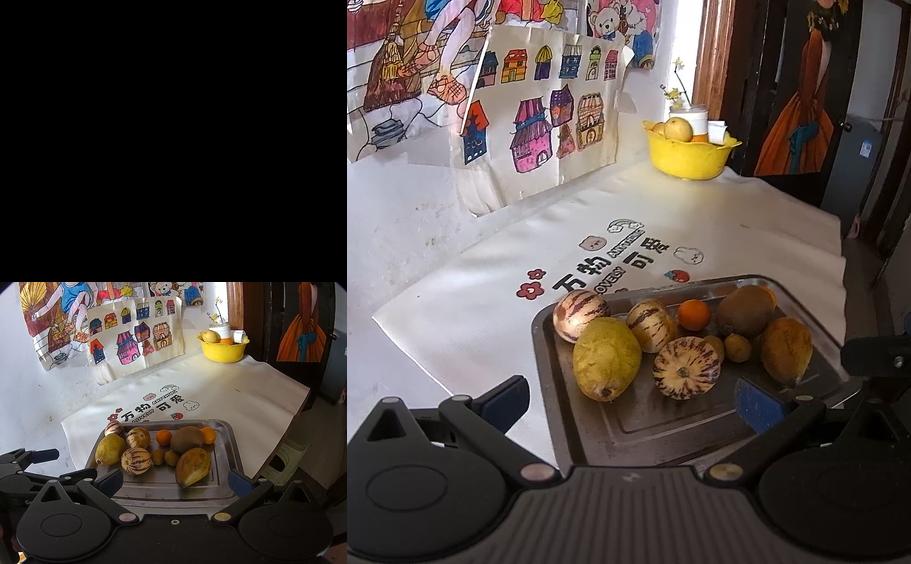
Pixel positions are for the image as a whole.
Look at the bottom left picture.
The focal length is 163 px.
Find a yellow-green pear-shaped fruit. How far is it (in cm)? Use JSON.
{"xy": [110, 448], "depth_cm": 28.6}
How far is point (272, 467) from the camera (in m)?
0.738
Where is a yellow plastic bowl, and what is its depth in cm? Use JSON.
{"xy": [223, 349], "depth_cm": 51.6}
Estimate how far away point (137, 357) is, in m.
0.508
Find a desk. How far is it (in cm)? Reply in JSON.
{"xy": [249, 403], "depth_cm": 41.0}
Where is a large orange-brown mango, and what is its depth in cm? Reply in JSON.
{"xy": [192, 466], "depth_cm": 24.2}
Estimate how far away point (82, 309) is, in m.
0.305
